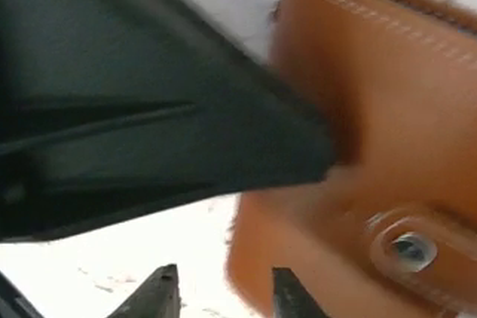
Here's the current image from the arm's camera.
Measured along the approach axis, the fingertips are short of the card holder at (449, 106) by 17 millimetres.
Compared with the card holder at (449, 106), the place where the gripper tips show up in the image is lower.
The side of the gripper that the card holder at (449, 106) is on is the right.
